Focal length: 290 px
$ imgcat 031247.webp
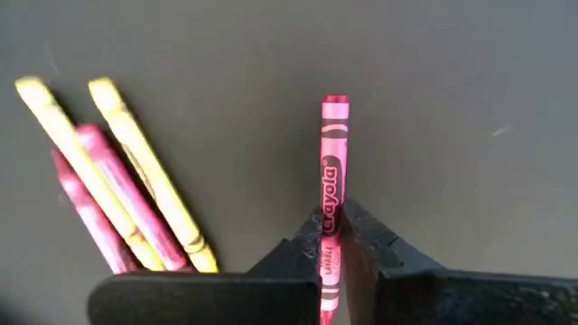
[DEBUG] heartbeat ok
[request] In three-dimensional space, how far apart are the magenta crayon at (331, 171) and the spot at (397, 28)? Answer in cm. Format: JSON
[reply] {"result_cm": 5.8}
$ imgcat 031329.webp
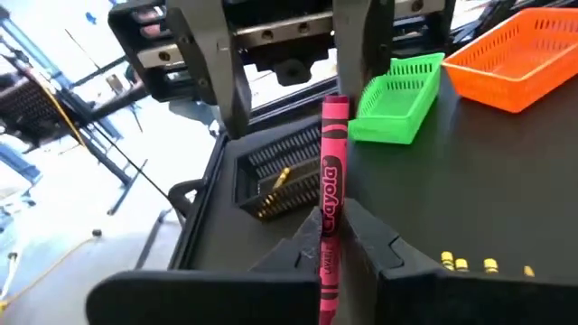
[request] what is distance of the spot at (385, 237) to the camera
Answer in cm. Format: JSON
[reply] {"result_cm": 7.6}
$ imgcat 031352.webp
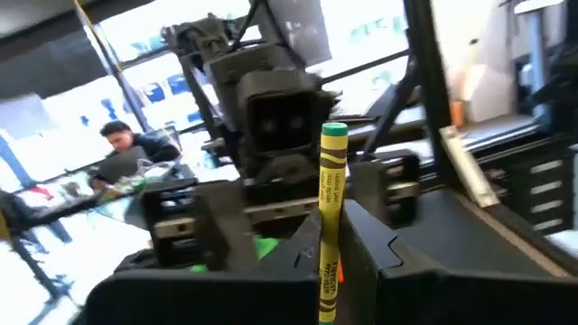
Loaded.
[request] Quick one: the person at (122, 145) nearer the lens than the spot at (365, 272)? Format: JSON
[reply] {"result": false}
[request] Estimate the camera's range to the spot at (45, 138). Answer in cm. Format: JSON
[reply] {"result_cm": 300.1}
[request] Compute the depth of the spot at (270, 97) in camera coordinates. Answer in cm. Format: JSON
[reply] {"result_cm": 15.7}
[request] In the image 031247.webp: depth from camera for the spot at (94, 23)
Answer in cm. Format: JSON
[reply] {"result_cm": 10.9}
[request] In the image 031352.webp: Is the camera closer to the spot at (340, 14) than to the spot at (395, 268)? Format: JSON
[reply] {"result": false}
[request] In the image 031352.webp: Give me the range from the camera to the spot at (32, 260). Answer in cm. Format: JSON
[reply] {"result_cm": 232.3}
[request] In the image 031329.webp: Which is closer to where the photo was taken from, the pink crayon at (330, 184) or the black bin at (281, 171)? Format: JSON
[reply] {"result": "pink crayon"}
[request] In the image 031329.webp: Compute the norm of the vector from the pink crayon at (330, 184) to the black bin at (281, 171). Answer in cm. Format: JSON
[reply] {"result_cm": 34.3}
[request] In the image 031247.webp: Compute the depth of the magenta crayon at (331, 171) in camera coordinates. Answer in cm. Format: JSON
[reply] {"result_cm": 10.0}
